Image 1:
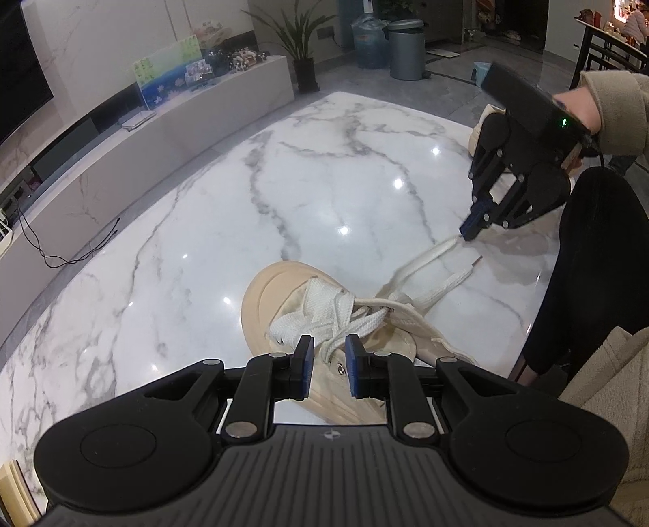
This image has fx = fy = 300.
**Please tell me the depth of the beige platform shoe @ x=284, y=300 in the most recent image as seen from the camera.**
The camera depth at the beige platform shoe @ x=284, y=300 in the most recent image is 25.3 cm.

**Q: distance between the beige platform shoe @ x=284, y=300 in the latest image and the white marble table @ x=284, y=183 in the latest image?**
The straight-line distance between the beige platform shoe @ x=284, y=300 in the latest image and the white marble table @ x=284, y=183 in the latest image is 25.7 cm.

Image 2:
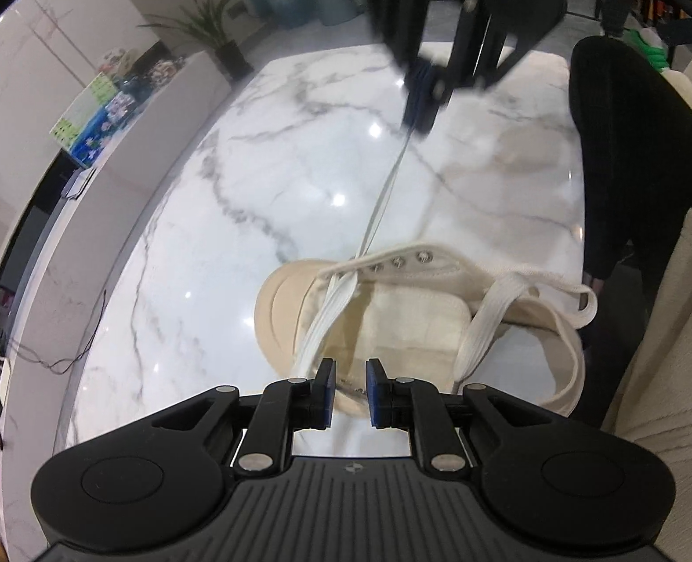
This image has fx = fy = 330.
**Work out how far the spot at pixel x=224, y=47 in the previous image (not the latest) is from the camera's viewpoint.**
Seen from the camera, the spot at pixel x=224, y=47 in the previous image (not the latest) lies at a depth of 126.5 cm.

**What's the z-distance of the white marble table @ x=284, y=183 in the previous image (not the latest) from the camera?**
Judging by eye, the white marble table @ x=284, y=183 in the previous image (not the latest) is 45.2 cm from the camera.

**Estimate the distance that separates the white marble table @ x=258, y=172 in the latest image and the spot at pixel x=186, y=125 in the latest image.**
A string stretched from the white marble table @ x=258, y=172 in the latest image to the spot at pixel x=186, y=125 in the latest image would measure 118.3 cm.

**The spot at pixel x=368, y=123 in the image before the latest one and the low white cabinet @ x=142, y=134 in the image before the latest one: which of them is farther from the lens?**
Ranking the spot at pixel x=368, y=123 in the image before the latest one and the low white cabinet @ x=142, y=134 in the image before the latest one by depth, the farther comes out as the low white cabinet @ x=142, y=134 in the image before the latest one.

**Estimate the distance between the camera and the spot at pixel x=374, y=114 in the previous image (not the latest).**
The photo places the spot at pixel x=374, y=114 in the previous image (not the latest) at a depth of 56.6 cm.

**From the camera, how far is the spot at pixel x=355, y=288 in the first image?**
The z-distance from the camera to the spot at pixel x=355, y=288 in the first image is 32.4 cm.

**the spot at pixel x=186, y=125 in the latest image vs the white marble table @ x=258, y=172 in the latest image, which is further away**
Given the spot at pixel x=186, y=125 in the latest image and the white marble table @ x=258, y=172 in the latest image, the farther one from the lens is the spot at pixel x=186, y=125 in the latest image.

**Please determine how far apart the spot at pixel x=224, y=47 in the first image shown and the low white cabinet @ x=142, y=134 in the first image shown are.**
The actual distance between the spot at pixel x=224, y=47 in the first image shown and the low white cabinet @ x=142, y=134 in the first image shown is close to 69.0 cm.

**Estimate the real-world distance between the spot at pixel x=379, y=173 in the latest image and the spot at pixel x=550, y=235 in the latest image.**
A string stretched from the spot at pixel x=379, y=173 in the latest image to the spot at pixel x=550, y=235 in the latest image would measure 17.3 cm.

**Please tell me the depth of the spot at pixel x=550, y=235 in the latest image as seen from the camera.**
The range from the camera to the spot at pixel x=550, y=235 in the latest image is 23.1 cm.

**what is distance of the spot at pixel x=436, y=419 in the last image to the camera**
From where the picture was taken, the spot at pixel x=436, y=419 in the last image is about 7.9 cm away.

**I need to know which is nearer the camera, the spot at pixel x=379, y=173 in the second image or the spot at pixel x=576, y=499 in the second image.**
Comparing the spot at pixel x=379, y=173 in the second image with the spot at pixel x=576, y=499 in the second image, the nearer to the camera is the spot at pixel x=576, y=499 in the second image.

